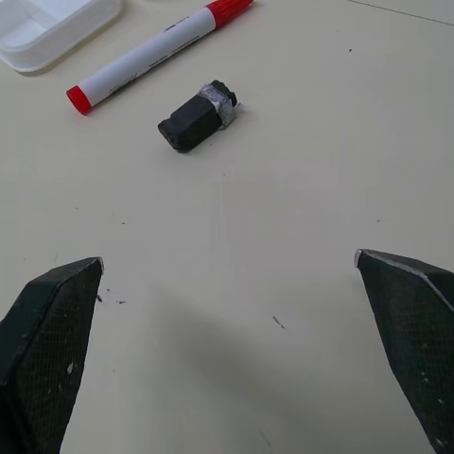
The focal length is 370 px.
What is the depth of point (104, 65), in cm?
21.5
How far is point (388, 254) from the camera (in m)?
0.10
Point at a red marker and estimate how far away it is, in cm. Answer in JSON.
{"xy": [141, 63], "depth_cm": 20.0}
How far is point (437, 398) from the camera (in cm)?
6.9
